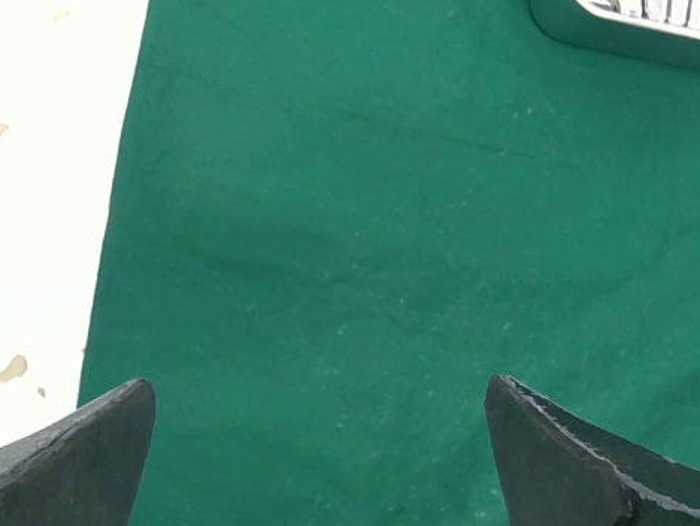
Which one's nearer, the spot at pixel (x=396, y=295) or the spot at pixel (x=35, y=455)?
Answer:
The spot at pixel (x=35, y=455), it seems.
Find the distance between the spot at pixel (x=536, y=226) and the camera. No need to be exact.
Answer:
Somewhere near 33 centimeters.
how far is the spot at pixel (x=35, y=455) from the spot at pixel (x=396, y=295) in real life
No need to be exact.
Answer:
About 23 centimeters apart.
